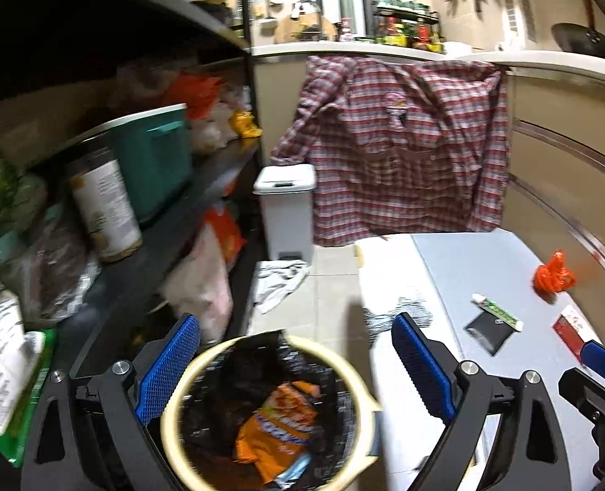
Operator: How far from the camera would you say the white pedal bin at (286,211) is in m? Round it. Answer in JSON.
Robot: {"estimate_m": 0.84}
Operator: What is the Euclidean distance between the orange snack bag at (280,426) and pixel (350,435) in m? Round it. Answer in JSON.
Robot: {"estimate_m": 0.12}
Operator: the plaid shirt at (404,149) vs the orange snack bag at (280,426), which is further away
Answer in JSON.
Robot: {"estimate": "plaid shirt"}
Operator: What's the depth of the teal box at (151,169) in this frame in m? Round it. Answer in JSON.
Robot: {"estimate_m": 0.31}
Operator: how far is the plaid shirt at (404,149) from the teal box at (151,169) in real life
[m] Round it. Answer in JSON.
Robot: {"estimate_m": 0.84}
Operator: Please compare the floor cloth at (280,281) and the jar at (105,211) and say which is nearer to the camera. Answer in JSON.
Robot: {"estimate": "jar"}
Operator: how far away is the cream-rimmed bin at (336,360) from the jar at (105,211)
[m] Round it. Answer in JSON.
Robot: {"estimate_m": 0.36}
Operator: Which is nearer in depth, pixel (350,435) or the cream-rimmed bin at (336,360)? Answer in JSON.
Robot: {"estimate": "pixel (350,435)"}
